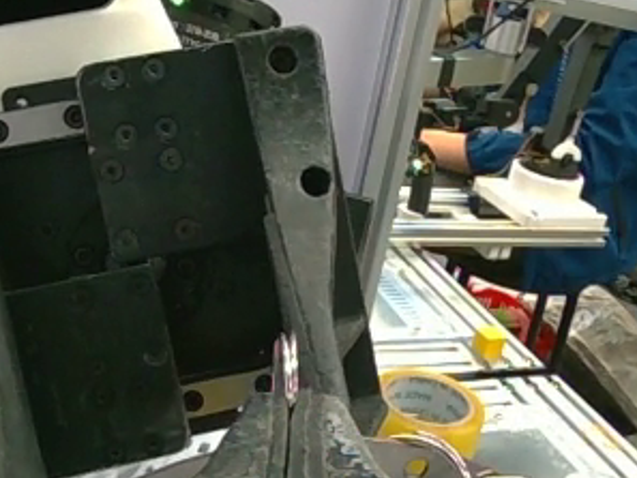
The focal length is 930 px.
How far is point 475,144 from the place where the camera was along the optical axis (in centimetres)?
146.2

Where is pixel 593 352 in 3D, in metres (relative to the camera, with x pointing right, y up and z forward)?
(0.704, -0.293, 2.355)

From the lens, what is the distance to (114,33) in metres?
0.241

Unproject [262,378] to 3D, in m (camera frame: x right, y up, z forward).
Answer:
(-0.015, -0.037, 0.243)

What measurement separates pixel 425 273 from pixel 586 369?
128.7cm

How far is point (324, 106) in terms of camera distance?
8.80 inches

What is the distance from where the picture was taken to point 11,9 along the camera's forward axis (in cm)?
22.7

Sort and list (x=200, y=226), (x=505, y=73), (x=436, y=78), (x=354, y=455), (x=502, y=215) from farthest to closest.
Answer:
1. (x=502, y=215)
2. (x=505, y=73)
3. (x=436, y=78)
4. (x=200, y=226)
5. (x=354, y=455)

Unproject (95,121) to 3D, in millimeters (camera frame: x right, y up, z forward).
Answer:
(-54, 28, 225)

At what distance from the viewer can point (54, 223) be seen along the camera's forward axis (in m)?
0.233

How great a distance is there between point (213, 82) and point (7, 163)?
0.180 ft

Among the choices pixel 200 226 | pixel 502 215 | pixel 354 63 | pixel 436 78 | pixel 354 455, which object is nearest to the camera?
pixel 354 455

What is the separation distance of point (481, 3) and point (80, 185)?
2.558ft

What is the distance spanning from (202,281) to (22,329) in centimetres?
4.6

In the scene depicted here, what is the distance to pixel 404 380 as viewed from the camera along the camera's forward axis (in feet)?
2.830

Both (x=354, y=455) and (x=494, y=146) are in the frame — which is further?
(x=494, y=146)

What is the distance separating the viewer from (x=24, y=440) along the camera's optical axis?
7.93 inches

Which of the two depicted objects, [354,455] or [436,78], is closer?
[354,455]

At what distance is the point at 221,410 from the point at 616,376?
7.520 feet

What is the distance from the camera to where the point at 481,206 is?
1459 mm

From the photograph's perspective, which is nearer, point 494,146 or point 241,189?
point 241,189

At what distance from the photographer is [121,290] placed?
0.739ft
